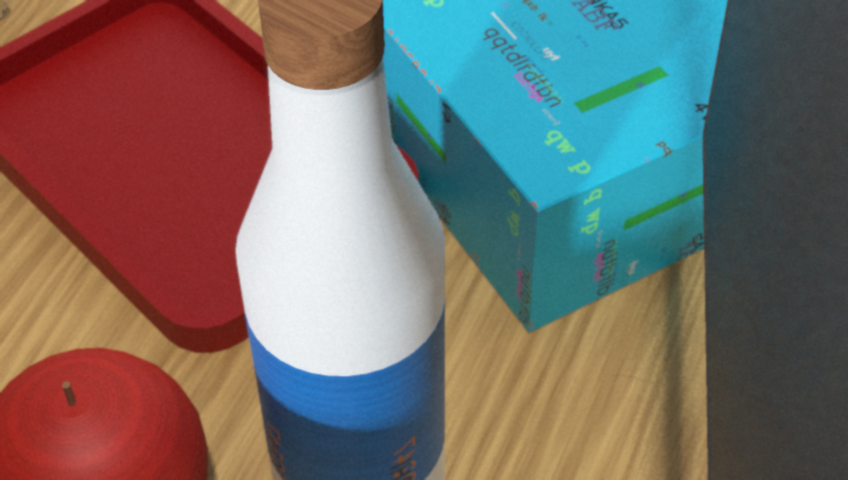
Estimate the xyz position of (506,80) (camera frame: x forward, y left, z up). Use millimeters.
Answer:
(572, -31, 60)

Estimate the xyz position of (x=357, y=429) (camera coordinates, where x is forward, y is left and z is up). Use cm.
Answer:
(45.5, 2.0, -5.7)

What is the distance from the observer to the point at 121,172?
0.638 metres

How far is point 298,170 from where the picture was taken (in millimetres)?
392

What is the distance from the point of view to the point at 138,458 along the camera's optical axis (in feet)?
1.567

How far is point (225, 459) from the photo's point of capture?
0.550 metres

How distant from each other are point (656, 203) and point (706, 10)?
0.085 metres

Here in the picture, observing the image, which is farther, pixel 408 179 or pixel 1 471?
pixel 1 471

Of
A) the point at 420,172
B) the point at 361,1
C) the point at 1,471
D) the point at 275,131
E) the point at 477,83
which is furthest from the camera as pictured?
the point at 420,172

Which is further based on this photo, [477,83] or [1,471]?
[477,83]

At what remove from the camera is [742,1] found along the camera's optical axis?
0.408 metres

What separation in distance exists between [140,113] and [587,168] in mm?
219

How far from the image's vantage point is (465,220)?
1.959 feet

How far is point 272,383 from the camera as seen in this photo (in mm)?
452

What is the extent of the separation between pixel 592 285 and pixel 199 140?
18.4cm

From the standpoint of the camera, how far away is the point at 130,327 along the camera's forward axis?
589 mm

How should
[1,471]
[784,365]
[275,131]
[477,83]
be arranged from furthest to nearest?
[477,83] → [1,471] → [275,131] → [784,365]

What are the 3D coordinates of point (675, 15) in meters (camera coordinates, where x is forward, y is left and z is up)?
(0.594, -0.098, 0.088)

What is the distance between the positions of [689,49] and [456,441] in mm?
174

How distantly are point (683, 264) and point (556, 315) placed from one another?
0.060m

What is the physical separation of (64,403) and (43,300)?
0.126m

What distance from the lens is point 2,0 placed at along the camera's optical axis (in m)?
0.696

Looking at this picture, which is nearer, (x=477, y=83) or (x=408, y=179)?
(x=408, y=179)
